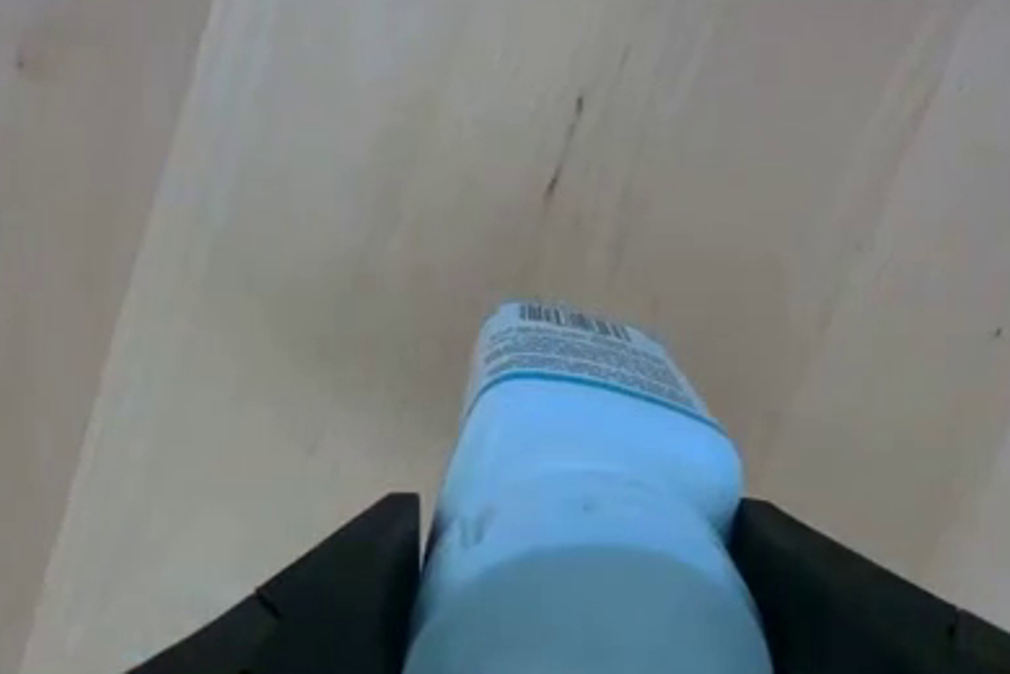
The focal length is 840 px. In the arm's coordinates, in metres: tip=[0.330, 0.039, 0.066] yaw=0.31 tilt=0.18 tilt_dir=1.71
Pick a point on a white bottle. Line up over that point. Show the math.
White bottle: at (583, 633)
Where the gripper would land: (584, 540)
Error right in the picture ≈ -0.003 m
Error up in the picture ≈ -0.001 m
Picture right, in the arm's axes = (cos(yaw), sin(yaw)) = (cos(0.31), sin(0.31)) = (0.952, 0.305)
Picture up, in the arm's axes = (-sin(yaw), cos(yaw)) = (-0.305, 0.952)
Move = error right × picture right + error up × picture up = -0.003 × (0.952, 0.305) + (-0.001) × (-0.305, 0.952) = (-0.003, -0.002) m
Target = tip + move = (0.330, 0.039) + (-0.003, -0.002) = (0.327, 0.037) m
Distance to move = √((-0.003)² + (-0.002)²) = 0.004 m
Lined up already (within 0.02 m)? 0.004 < 0.02, so yes
